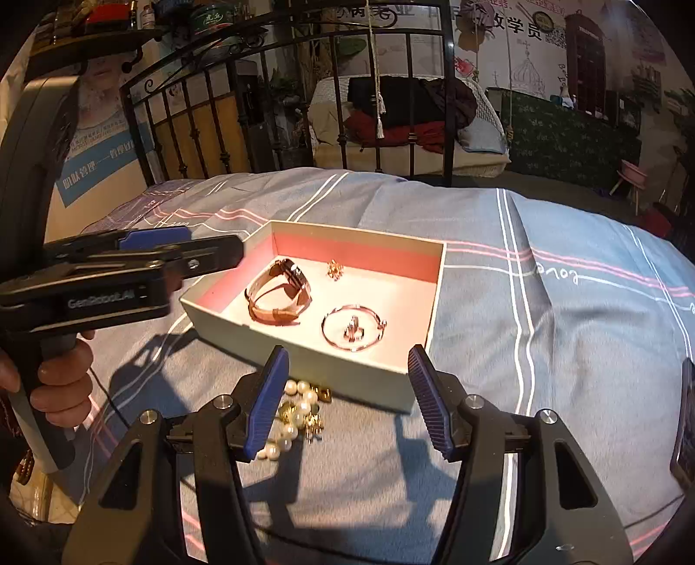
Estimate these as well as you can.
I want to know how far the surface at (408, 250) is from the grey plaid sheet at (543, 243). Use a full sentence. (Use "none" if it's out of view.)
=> The vector from the surface at (408, 250) to the grey plaid sheet at (543, 243) has a length of 20.6cm.
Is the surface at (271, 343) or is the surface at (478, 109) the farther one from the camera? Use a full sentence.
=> When the surface at (271, 343) and the surface at (478, 109) are compared by camera distance, the farther is the surface at (478, 109).
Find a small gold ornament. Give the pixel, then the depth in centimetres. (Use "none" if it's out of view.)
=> (335, 269), 28.6cm
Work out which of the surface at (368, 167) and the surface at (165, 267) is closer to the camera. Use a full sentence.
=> The surface at (368, 167) and the surface at (165, 267) differ in depth, and the closer of them is the surface at (165, 267).
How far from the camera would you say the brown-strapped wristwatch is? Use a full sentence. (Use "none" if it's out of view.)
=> The z-distance from the camera to the brown-strapped wristwatch is 26.6cm.
